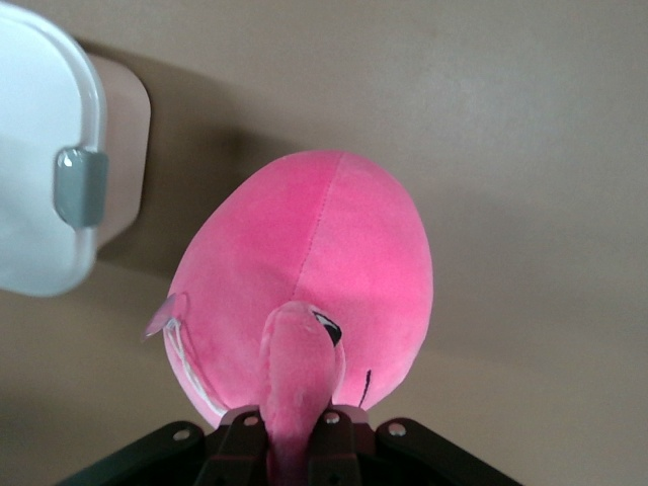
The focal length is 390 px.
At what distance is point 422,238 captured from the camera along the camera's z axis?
199mm

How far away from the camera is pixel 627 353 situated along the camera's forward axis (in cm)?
49.5

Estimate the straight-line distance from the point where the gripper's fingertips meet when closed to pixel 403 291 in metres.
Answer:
0.06

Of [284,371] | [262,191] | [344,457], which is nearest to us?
[344,457]

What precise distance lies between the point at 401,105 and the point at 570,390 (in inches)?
17.14

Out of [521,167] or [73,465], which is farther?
[73,465]

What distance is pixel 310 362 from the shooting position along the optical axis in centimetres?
12.5

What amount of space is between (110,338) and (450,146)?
0.52m

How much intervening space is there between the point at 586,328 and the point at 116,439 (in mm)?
696

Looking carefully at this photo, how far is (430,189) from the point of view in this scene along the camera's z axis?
44.8 centimetres

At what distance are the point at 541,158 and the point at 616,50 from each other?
11.9 centimetres

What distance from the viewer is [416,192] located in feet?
1.48

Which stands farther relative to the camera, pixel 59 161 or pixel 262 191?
pixel 59 161

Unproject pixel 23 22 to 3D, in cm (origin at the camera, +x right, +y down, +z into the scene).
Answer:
(-21.6, -15.9, 27.9)

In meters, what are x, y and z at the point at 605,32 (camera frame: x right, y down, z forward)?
(0.275, -0.209, 0.383)

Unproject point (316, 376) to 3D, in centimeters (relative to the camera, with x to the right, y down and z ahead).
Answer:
(-0.3, 4.1, 12.2)

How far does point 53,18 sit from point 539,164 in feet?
1.80

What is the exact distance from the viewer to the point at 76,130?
0.30m

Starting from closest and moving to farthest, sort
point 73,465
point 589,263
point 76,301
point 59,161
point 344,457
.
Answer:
point 344,457 < point 59,161 < point 589,263 < point 76,301 < point 73,465

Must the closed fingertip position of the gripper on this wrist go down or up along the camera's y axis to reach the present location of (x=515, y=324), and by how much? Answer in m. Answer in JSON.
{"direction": "down", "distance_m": 0.042}

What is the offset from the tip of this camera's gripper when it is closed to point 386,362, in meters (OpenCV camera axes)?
(0.037, -0.007, 0.010)

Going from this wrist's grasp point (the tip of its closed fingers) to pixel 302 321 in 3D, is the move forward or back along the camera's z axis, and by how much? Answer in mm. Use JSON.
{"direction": "back", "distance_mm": 24}

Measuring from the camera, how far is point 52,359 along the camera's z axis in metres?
0.57

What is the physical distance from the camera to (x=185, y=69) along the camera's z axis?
0.42 meters

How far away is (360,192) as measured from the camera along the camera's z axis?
18.7cm

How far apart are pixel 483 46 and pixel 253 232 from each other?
1.156ft

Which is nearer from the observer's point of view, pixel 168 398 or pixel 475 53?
pixel 475 53
